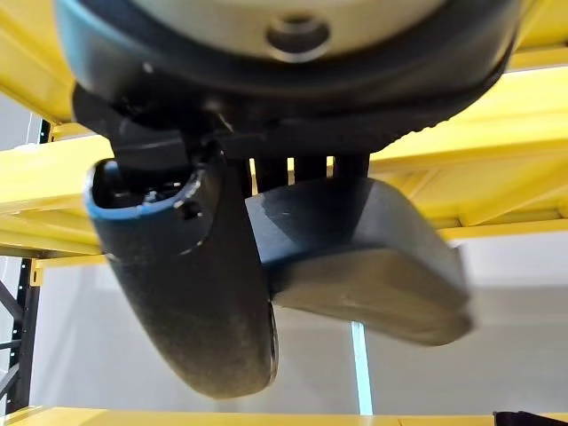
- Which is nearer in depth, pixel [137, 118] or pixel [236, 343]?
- Pixel [137, 118].
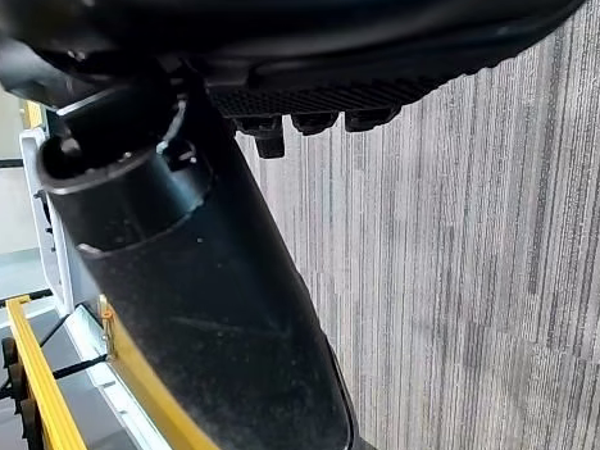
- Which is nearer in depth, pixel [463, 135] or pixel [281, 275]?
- Pixel [281, 275].
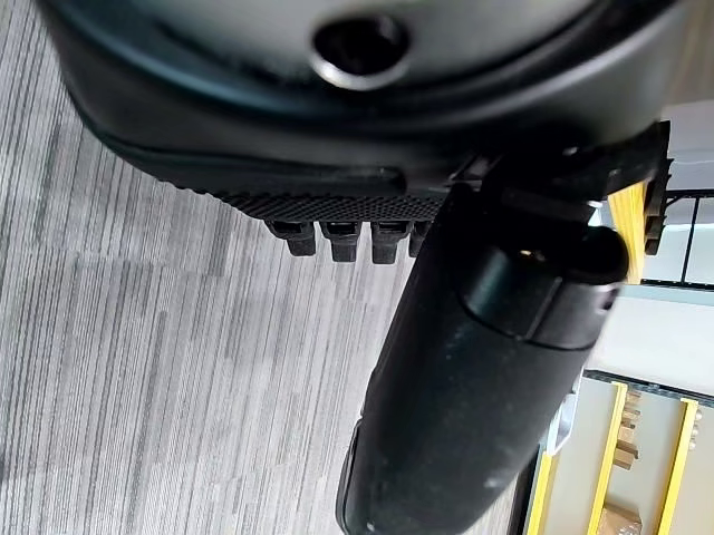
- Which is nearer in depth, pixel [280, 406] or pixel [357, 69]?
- Pixel [357, 69].
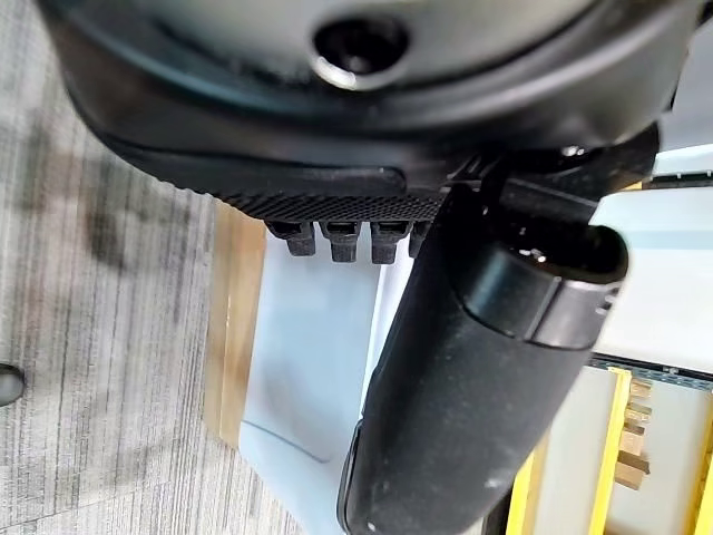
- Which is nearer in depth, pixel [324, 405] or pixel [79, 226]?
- Pixel [324, 405].
